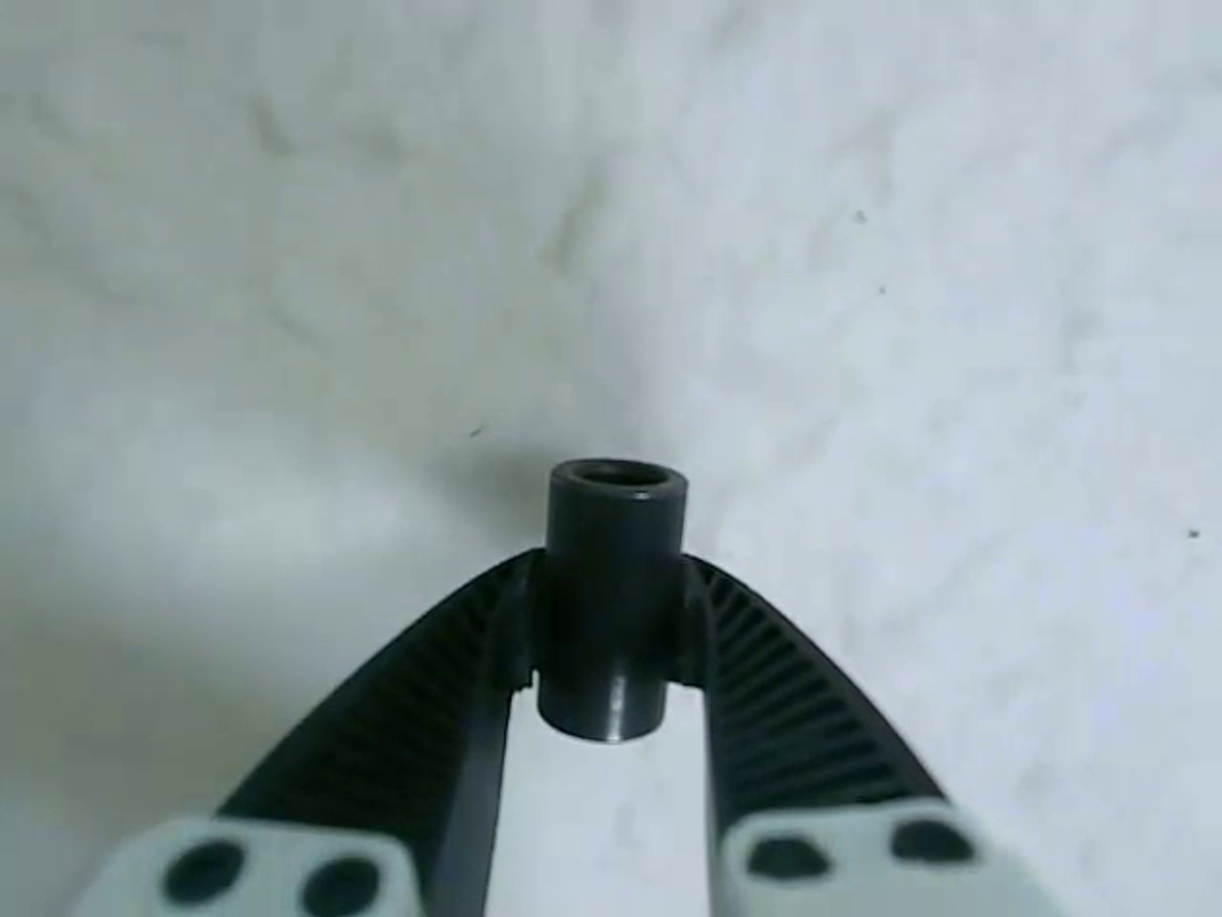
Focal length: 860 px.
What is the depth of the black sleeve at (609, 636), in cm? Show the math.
Actual span ≈ 4.0 cm
Opposite edges: (602, 740), (623, 462)
Span in the image = √((623 - 602)² + (740 - 462)²) = 279 px
Distance from the camera = focal length × actual span / span in the image = 860 × 4.0 / 279 = 12.3 cm
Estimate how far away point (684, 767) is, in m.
0.160
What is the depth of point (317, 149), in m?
0.124
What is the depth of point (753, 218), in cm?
12.8
